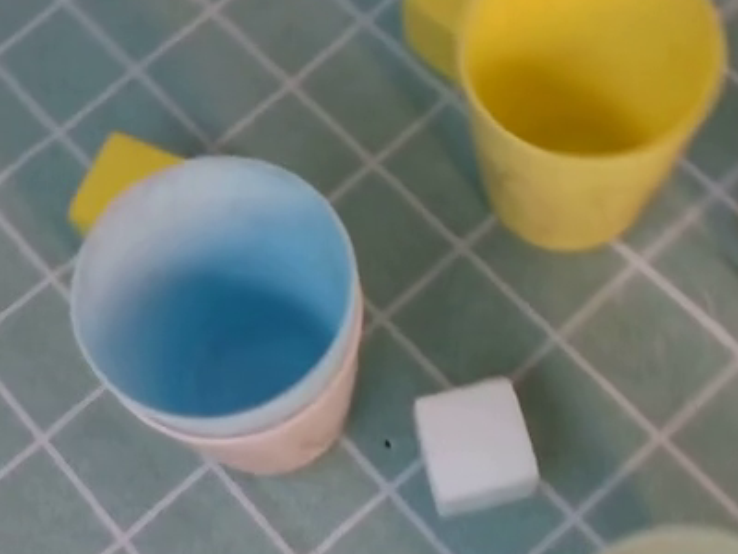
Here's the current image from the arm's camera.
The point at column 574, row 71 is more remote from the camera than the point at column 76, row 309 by 12.0 centimetres.
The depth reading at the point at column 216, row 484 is 37.2 centimetres.
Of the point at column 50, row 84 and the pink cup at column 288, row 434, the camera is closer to the pink cup at column 288, row 434.
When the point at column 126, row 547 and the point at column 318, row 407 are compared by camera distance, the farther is the point at column 126, row 547.
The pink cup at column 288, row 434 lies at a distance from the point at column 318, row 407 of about 1.2 centimetres.
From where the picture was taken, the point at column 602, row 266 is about 39.4 centimetres away.
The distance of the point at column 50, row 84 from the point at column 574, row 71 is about 20.0 centimetres.
